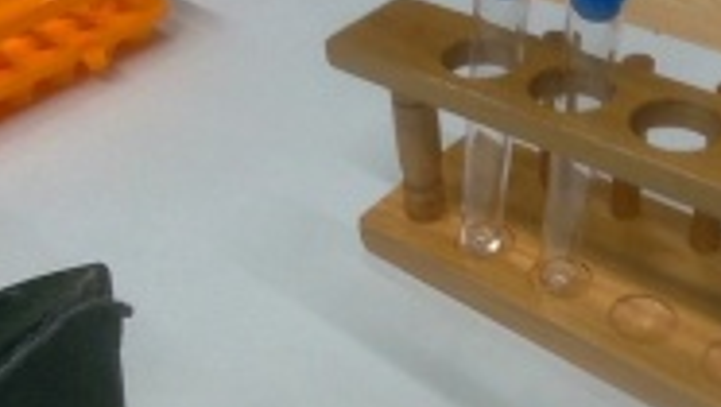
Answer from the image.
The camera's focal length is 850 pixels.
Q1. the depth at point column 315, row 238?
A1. 317 mm

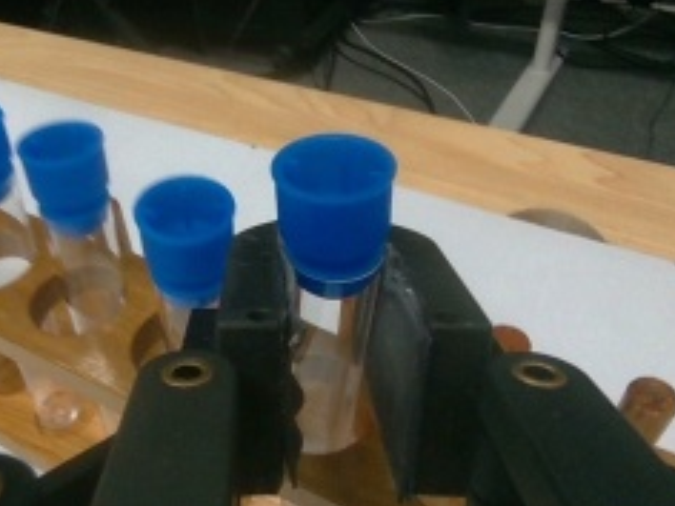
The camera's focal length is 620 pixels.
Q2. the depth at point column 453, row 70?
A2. 1672 mm

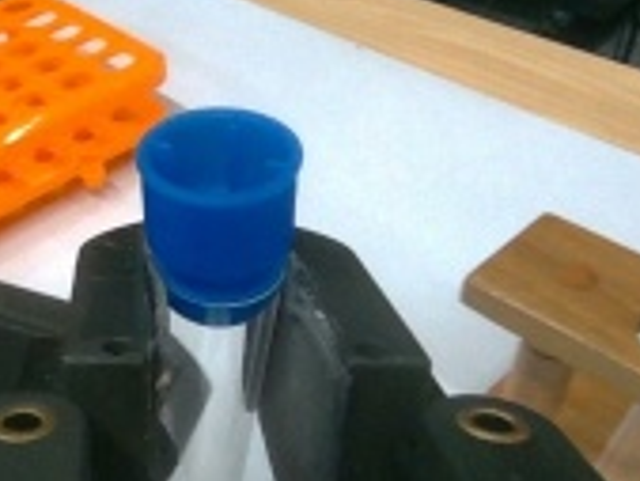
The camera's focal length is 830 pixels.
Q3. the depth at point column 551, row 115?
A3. 451 mm

